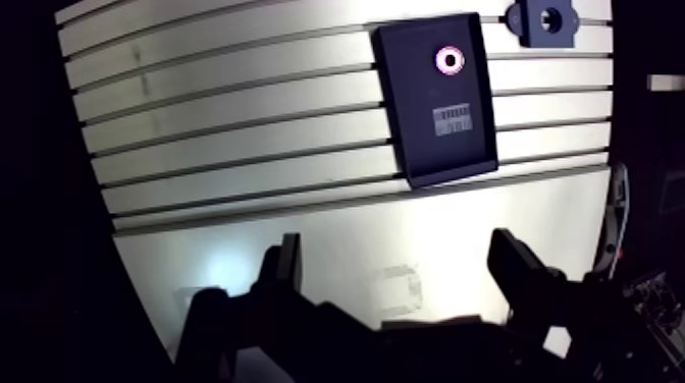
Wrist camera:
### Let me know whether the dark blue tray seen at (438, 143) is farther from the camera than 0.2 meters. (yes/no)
Yes.

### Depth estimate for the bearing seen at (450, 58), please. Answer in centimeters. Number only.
44.9

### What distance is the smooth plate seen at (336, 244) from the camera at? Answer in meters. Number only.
0.551

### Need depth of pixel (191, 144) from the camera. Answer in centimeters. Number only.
49.8

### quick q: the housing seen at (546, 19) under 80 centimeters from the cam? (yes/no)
Yes.

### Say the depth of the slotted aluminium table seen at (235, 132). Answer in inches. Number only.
19.4

